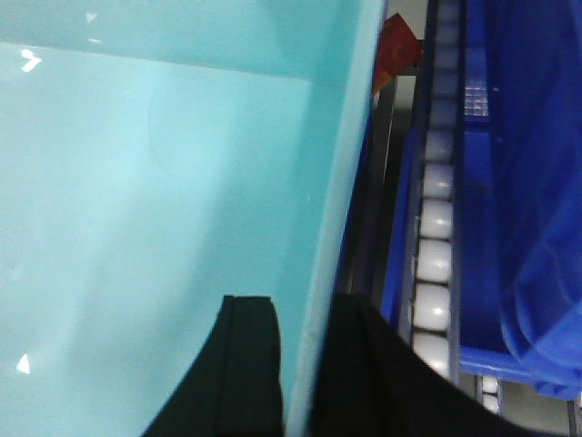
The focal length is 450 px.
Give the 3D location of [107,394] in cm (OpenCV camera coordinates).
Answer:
(-7.9, 8.2, 19.5)

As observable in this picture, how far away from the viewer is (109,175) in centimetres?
20.9

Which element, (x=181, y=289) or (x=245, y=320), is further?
(x=181, y=289)

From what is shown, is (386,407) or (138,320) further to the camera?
(138,320)

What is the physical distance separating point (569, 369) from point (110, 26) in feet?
1.00

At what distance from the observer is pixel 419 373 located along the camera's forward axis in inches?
3.12

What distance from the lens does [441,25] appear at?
1.602 feet

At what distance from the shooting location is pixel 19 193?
0.21 m

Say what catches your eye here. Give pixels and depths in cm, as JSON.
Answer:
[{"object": "blue bin", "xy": [154, 181], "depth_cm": 20.7}]

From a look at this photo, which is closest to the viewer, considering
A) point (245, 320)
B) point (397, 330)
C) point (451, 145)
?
point (245, 320)

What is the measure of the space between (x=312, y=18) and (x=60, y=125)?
0.429 ft

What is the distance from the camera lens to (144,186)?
20.7cm

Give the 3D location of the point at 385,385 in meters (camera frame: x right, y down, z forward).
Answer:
(0.016, 0.030, 0.076)

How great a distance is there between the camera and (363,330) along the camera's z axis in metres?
0.10

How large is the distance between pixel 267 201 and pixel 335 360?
125 millimetres

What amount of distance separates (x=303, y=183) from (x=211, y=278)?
6.3 cm

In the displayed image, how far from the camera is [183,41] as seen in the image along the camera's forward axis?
0.685ft

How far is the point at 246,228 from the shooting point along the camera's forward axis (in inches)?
8.03
